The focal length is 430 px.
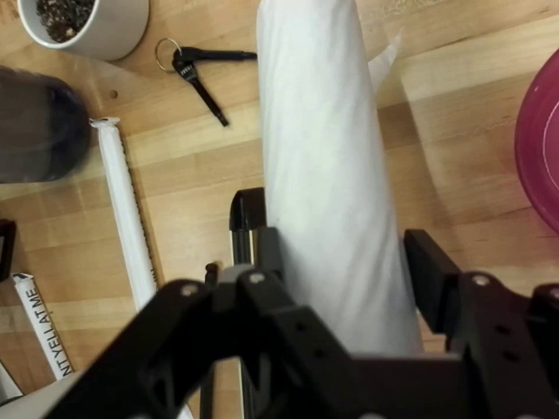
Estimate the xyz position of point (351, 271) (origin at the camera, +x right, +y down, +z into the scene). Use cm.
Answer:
(2.4, 2.0, 14.1)

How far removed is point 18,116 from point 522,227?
0.342 m

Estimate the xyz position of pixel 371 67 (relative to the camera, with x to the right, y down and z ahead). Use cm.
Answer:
(5.9, -9.1, 27.5)

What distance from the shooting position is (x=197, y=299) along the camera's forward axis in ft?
0.362

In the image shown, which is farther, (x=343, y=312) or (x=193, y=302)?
(x=343, y=312)

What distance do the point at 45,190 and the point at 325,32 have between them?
0.327 m

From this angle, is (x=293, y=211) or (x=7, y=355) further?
(x=7, y=355)

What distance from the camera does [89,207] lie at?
0.374m

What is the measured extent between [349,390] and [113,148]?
12.37 inches

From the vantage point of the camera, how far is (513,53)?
247mm

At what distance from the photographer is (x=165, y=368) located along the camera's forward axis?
3.55 inches

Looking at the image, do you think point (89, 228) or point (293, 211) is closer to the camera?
point (293, 211)

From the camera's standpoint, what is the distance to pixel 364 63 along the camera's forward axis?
17.6 cm

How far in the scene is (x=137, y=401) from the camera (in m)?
0.079

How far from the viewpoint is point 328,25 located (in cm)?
17.1

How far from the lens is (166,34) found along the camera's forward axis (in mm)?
326

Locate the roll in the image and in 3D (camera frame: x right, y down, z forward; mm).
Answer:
[326,157], at (17, -19, 154)

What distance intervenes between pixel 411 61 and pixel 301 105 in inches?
5.42
